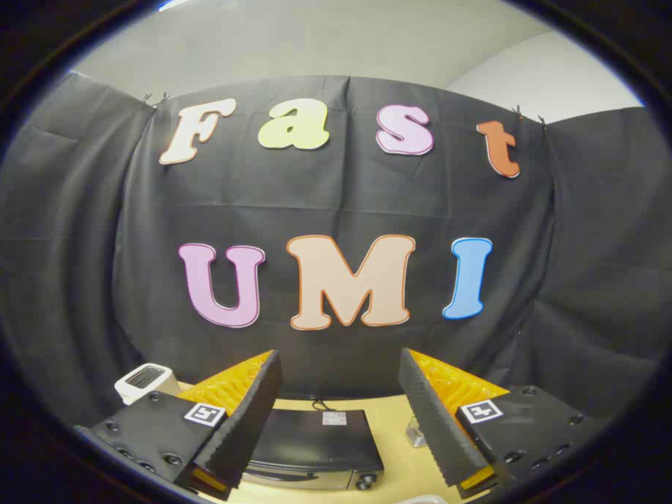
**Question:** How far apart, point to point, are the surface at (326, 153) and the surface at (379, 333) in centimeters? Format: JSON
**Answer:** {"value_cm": 65.6}

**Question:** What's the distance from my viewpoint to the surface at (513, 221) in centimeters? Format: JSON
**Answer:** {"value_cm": 73.5}

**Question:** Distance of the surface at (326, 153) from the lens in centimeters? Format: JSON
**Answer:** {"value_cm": 69.2}

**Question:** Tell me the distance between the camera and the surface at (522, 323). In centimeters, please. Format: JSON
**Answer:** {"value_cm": 76.9}

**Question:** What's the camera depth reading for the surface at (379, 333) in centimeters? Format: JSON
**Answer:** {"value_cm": 70.1}

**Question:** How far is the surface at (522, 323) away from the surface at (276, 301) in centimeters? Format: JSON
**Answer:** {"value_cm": 99.5}

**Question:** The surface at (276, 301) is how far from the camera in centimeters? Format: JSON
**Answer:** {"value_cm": 68.2}

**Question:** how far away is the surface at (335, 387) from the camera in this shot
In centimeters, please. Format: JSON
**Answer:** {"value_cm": 69.8}

